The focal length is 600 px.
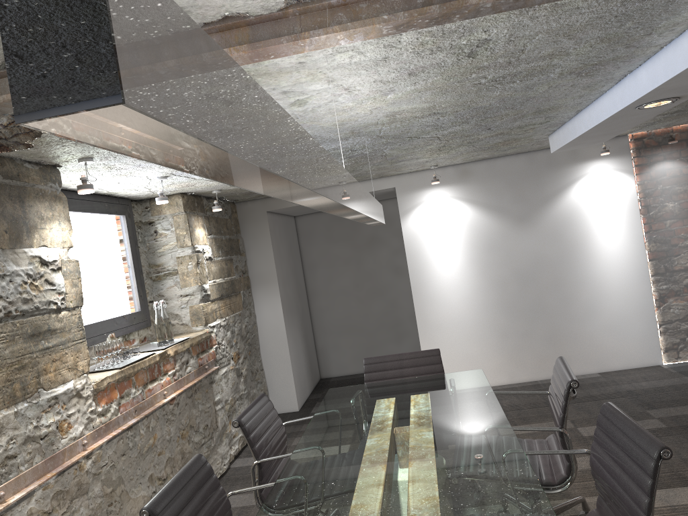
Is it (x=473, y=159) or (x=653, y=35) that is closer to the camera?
(x=653, y=35)

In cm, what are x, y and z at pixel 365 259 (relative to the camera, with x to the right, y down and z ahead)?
(25, 1, 718)

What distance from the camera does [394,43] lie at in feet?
6.32

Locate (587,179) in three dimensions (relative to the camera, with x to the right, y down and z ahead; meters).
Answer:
(2.26, -0.73, 5.53)

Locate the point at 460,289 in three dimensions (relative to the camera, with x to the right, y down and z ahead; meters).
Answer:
(1.12, 0.31, 5.70)

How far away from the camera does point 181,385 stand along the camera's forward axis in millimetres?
3905

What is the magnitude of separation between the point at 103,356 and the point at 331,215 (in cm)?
425

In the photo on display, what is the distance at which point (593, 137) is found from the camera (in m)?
4.13

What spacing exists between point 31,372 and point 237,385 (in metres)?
2.62

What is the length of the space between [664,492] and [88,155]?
3.37 m

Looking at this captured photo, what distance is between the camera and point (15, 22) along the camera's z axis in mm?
371

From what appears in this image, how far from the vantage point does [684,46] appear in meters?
2.36

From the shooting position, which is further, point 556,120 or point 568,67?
point 556,120

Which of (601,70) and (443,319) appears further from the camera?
(443,319)

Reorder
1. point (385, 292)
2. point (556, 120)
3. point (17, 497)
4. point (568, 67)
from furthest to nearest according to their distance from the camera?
point (385, 292)
point (556, 120)
point (568, 67)
point (17, 497)

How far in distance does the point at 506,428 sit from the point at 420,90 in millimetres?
1463

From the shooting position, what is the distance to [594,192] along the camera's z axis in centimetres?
553

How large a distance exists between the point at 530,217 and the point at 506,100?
270 cm

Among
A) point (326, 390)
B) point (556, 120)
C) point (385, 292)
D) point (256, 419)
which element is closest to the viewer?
point (256, 419)

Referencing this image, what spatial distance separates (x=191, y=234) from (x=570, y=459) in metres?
3.16

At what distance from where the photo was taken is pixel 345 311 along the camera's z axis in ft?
23.7

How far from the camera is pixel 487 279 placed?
5670 millimetres

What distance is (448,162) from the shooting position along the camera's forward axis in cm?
545
